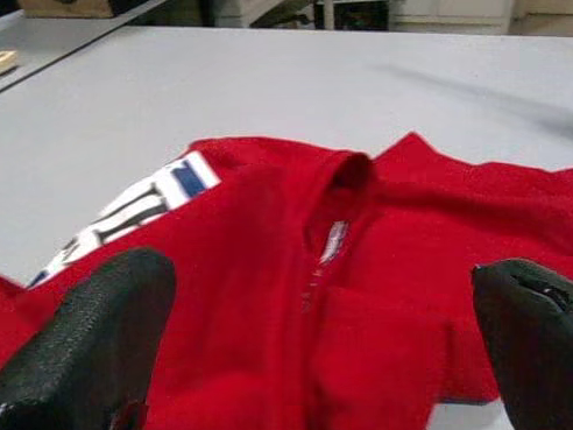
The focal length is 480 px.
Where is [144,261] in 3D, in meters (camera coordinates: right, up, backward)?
(-0.026, -0.009, -0.086)

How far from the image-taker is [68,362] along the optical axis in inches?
2.30

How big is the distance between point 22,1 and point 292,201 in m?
0.86

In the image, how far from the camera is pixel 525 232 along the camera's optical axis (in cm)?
26.8

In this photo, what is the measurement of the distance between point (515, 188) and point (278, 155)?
158 millimetres

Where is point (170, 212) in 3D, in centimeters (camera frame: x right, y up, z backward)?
(-4.5, 0.0, -18.1)

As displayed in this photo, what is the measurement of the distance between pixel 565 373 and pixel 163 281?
69 millimetres

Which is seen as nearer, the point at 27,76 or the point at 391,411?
the point at 391,411

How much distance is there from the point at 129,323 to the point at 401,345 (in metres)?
0.14

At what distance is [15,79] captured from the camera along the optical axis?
63.0 cm

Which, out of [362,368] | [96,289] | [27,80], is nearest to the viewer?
[96,289]

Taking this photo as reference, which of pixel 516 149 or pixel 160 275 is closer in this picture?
pixel 160 275

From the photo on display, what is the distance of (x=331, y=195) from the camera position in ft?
1.03

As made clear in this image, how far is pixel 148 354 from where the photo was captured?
0.270 feet

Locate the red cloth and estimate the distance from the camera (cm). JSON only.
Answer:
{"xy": [289, 261], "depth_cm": 21.1}

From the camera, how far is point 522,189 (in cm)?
30.9

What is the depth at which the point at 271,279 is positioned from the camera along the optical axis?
200 mm

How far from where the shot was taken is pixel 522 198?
274 millimetres
